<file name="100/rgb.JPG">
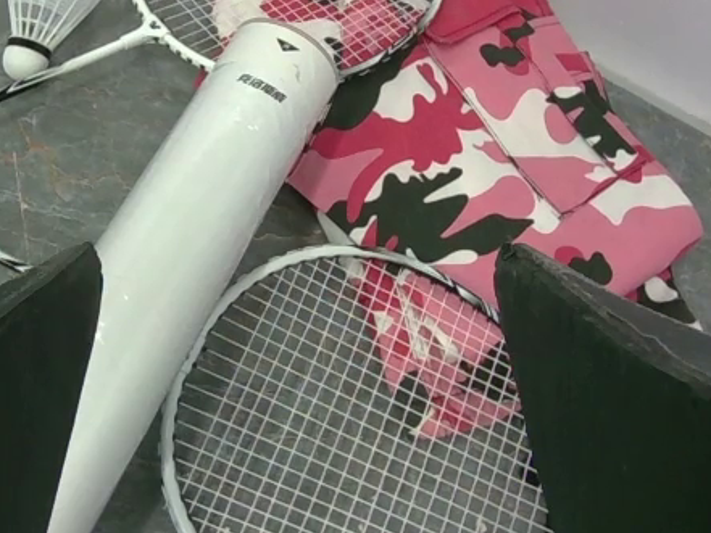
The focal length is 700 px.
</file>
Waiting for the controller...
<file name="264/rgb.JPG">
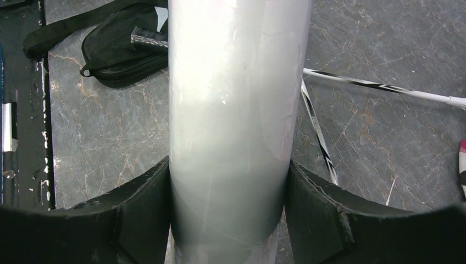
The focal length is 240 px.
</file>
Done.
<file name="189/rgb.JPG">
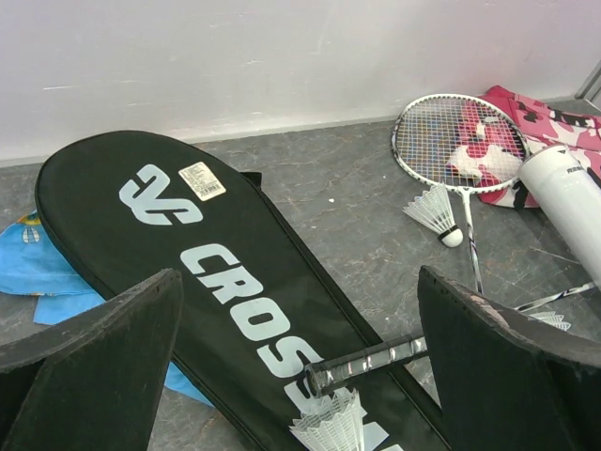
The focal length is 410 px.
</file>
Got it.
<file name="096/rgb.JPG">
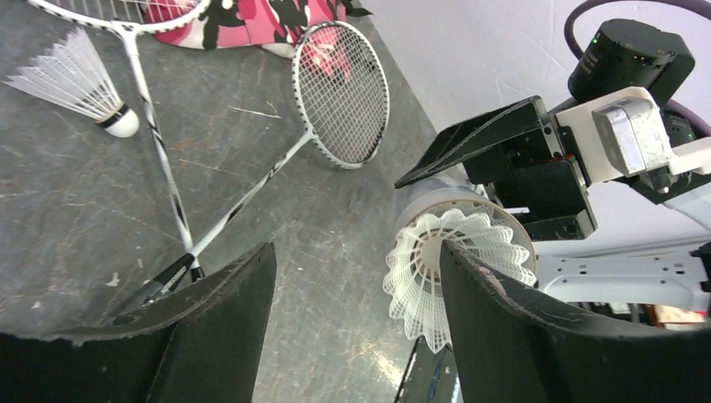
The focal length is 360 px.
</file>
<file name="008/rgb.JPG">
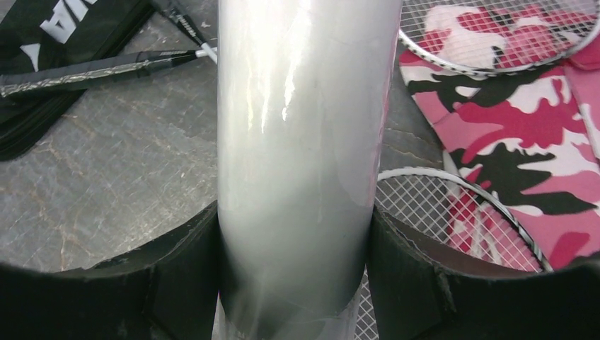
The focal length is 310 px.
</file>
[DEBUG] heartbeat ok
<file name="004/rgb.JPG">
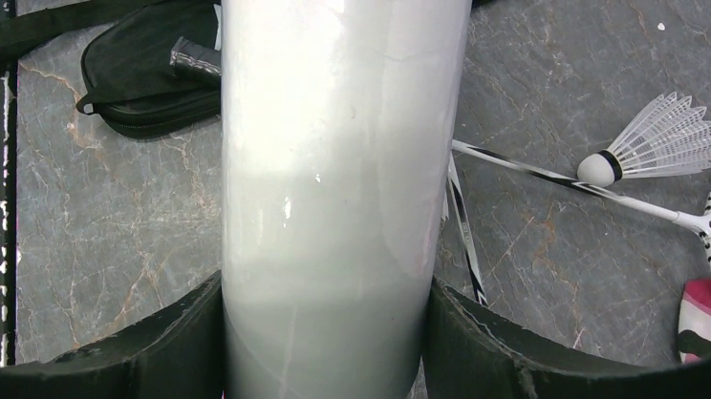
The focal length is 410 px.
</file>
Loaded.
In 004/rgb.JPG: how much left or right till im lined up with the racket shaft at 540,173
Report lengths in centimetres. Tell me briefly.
Maybe 15.6 centimeters to the right.
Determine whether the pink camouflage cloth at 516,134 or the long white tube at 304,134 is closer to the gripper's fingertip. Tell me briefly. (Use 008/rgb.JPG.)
closer: the long white tube
